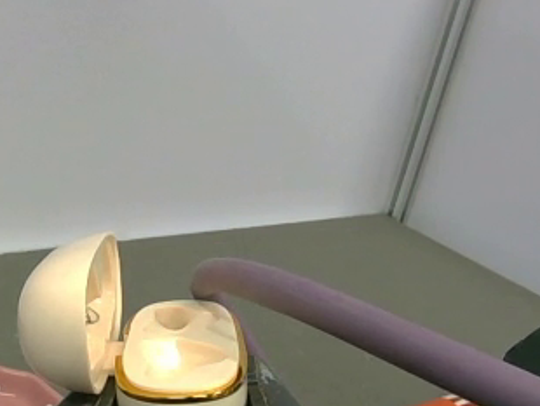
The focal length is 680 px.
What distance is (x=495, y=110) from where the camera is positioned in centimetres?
99.3

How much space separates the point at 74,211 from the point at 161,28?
0.221 metres

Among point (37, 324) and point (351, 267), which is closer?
point (37, 324)

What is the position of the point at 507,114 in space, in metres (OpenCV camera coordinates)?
(0.314, -0.115, 0.979)

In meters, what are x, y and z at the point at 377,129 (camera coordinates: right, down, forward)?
(0.151, -0.102, 1.030)

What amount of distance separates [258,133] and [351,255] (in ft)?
0.638

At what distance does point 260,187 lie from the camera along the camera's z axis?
929mm

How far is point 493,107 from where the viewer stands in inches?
39.18

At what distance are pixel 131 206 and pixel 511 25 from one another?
55.8cm

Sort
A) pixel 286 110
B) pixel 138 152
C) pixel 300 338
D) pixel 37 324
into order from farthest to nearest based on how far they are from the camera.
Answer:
pixel 286 110
pixel 138 152
pixel 300 338
pixel 37 324

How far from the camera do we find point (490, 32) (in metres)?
0.997

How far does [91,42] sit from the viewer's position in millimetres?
702

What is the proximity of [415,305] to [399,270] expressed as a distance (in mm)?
93

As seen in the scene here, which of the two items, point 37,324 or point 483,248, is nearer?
point 37,324

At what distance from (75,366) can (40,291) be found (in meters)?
0.013

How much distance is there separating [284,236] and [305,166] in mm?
119

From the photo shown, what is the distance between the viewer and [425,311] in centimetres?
77.3

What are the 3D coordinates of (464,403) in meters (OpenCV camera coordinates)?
(0.157, 0.163, 0.561)

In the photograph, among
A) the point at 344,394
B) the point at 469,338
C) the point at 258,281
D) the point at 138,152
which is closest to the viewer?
the point at 258,281

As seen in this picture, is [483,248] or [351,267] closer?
[351,267]

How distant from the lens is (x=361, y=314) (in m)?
0.109

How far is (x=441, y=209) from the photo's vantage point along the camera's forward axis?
1064mm

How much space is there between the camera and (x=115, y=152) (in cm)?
76.6
